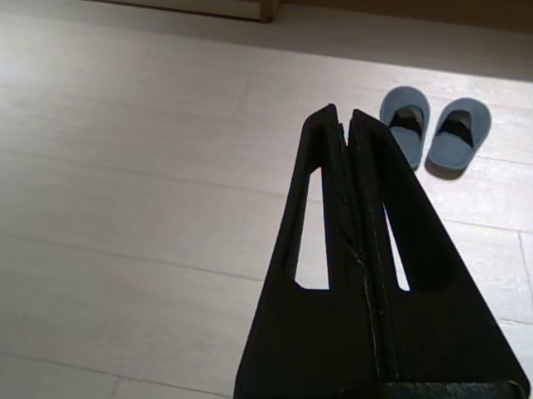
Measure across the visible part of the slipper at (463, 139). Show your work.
Physical size ≈ 9.6 cm
Edge pixels: (437, 127), (478, 147)
Apparent size = sqrt((478 - 437)^2 + (147 - 127)^2) = 46 px
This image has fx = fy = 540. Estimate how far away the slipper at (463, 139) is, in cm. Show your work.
Distance from the camera = focal length * physical size / apparent size = 540 * 9.6 / 46 = 112.7 cm
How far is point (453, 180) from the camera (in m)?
1.083
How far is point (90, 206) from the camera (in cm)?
97.4
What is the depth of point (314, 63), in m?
1.374
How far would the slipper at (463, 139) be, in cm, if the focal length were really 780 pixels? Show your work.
Distance from the camera = focal length * physical size / apparent size = 780 * 9.6 / 46 = 162.8 cm
